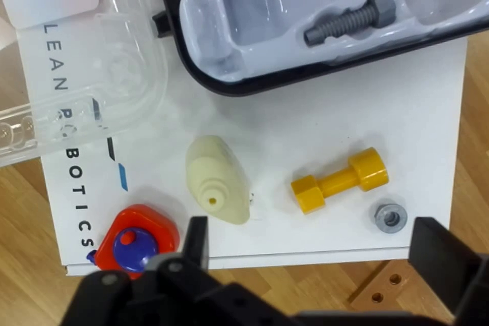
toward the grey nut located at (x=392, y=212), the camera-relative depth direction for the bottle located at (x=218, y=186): farther
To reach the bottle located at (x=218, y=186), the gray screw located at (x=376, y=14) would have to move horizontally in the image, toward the left.
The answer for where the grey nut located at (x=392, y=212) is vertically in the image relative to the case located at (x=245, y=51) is down.
